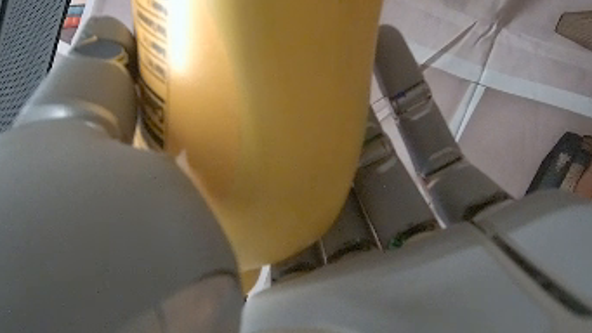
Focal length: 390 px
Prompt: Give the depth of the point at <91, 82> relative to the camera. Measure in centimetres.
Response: 8.0 cm.

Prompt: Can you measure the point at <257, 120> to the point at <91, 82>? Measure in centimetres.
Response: 3.6 cm.

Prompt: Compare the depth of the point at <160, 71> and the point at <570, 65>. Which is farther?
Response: The point at <570, 65>.

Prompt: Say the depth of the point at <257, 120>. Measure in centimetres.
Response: 7.8 cm.

